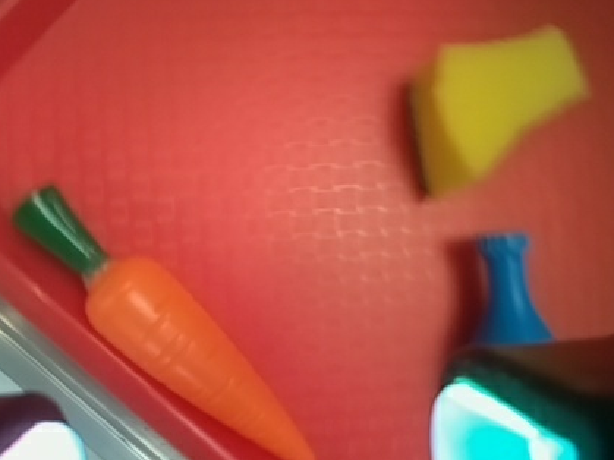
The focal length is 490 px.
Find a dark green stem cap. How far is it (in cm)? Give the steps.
Position in the image: (46, 219)
Opposite edges: (28, 199), (97, 268)
Apparent size = √((97 - 28)² + (268 - 199)²) = 98 px
Real size ≈ 2.8 cm
Distance from the camera = focal length · real size / apparent size = 490 · 2.8 / 98 = 14.0 cm
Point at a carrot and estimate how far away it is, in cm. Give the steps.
Position in the image: (139, 309)
Opposite edges: (20, 205), (314, 457)
Apparent size = √((314 - 20)² + (457 - 205)²) = 387 px
Real size ≈ 12.1 cm
Distance from the camera = focal length · real size / apparent size = 490 · 12.1 / 387 = 15.3 cm
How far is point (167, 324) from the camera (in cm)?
14.2
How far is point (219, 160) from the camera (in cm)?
16.8
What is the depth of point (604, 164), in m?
0.183
